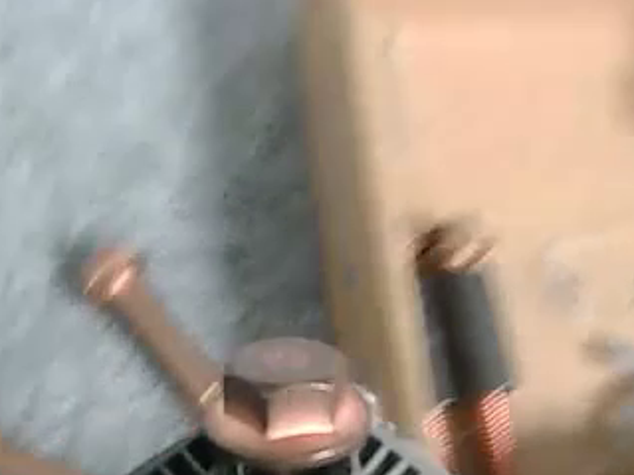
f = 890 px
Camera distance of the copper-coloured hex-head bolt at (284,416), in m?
Around 0.107 m.

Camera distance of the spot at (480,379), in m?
Around 0.245 m.

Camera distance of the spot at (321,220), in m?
Around 0.274 m.

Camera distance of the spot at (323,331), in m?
Around 0.261 m.

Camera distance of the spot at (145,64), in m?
Around 0.287 m.

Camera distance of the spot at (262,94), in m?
Around 0.291 m.

